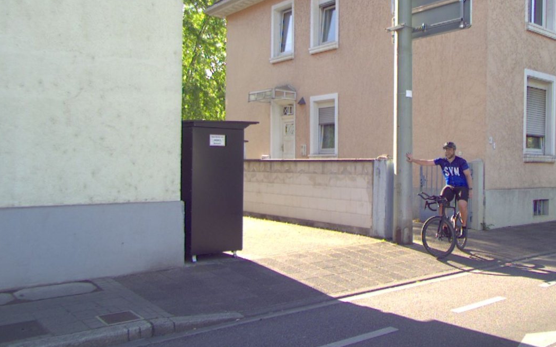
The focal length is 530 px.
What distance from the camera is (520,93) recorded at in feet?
41.4

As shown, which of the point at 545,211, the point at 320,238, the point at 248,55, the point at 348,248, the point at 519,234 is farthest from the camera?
the point at 248,55

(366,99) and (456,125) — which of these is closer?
(456,125)

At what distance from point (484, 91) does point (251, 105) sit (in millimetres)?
9668

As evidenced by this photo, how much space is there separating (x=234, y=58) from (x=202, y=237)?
14.1 metres

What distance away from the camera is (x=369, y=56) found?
1475 cm

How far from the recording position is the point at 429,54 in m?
13.1

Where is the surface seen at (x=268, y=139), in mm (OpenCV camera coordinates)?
(-343, -1153, 18891)

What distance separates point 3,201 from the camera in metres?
6.09

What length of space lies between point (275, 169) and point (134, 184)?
19.6ft

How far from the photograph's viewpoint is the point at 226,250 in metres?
8.31

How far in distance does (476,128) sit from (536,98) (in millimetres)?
2744

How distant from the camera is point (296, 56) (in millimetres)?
17492

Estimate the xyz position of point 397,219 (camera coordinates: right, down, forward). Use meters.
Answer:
(2.20, 0.81, 9.53)

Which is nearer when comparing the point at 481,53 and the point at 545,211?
the point at 481,53

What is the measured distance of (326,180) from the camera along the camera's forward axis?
11.2m

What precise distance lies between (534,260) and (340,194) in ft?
12.7

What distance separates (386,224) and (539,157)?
232 inches

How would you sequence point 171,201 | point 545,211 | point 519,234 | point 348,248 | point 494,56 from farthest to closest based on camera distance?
point 545,211
point 494,56
point 519,234
point 348,248
point 171,201

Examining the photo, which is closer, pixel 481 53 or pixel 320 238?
pixel 320 238

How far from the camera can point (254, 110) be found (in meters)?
19.5

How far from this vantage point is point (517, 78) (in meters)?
12.5

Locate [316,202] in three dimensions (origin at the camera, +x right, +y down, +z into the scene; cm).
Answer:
(85, 60, 1141)
